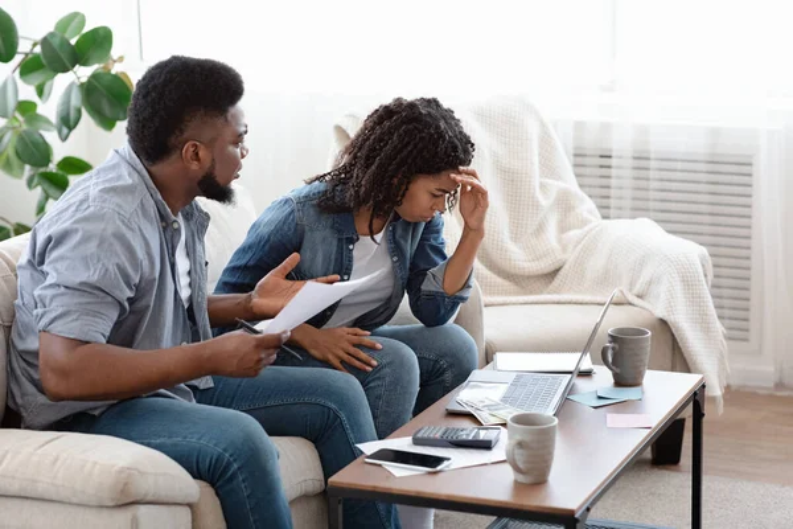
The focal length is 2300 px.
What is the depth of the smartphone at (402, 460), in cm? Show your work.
Edge pixels: (368, 454), (448, 466)
Actual span across the line of sight ≈ 13.4 cm
Span in the image = √((448 - 368)² + (466 - 454)²) = 81 px
Distance from the camera = focal length × actual span / span in the image = 2300 × 13.4 / 81 = 380.5 cm
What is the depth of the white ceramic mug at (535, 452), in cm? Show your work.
Edge pixels: (532, 412), (532, 484)
Actual span across the line of sight ≈ 11.7 cm
Span in the image = 484 - 412 = 72 px
Distance from the camera = focal length × actual span / span in the image = 2300 × 11.7 / 72 = 373.8 cm
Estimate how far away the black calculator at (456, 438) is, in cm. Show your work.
Edge pixels: (411, 437), (500, 437)
Actual span across the line of sight ≈ 15.0 cm
Span in the image = 500 - 411 = 89 px
Distance from the camera = focal length × actual span / span in the image = 2300 × 15.0 / 89 = 387.6 cm
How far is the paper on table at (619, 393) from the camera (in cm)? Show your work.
Edge pixels: (596, 392), (643, 393)
Actual span across the line of sight ≈ 8.7 cm
Span in the image = √((643 - 596)² + (393 - 392)²) = 47 px
Distance from the camera = focal length × actual span / span in the image = 2300 × 8.7 / 47 = 425.7 cm
